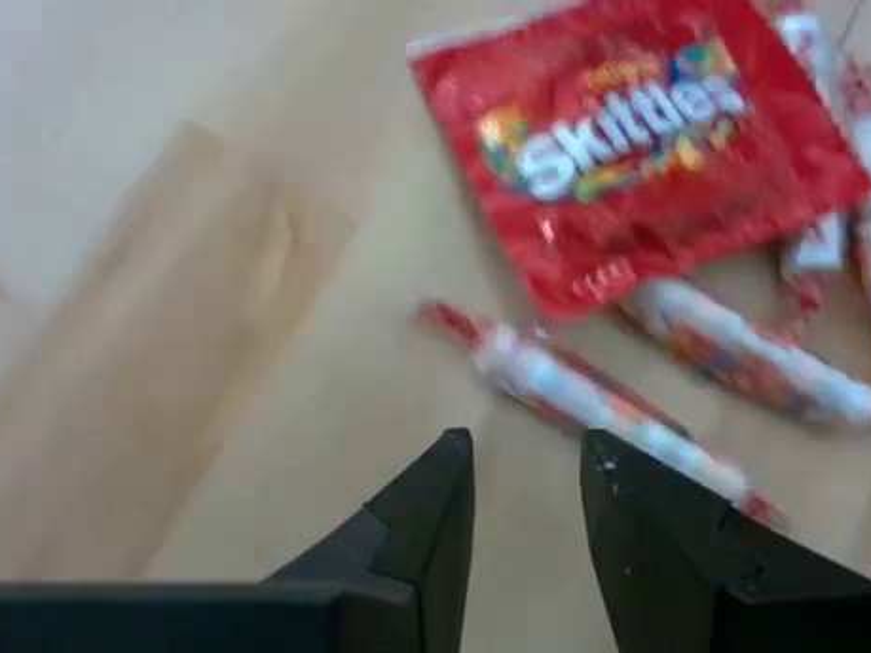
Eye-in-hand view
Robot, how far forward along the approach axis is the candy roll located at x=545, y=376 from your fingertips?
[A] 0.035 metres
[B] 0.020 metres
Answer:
[B]
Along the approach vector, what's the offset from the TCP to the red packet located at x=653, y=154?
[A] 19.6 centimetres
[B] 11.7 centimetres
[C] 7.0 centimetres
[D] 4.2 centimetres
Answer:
[D]
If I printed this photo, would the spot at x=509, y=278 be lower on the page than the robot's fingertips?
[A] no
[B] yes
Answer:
[A]
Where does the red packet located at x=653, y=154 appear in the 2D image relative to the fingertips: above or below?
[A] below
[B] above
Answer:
[B]
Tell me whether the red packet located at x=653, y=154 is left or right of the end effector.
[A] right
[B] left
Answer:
[A]
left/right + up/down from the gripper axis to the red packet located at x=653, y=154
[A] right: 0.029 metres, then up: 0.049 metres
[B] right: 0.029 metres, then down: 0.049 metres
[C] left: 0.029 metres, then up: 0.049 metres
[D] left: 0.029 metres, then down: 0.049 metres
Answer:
[A]
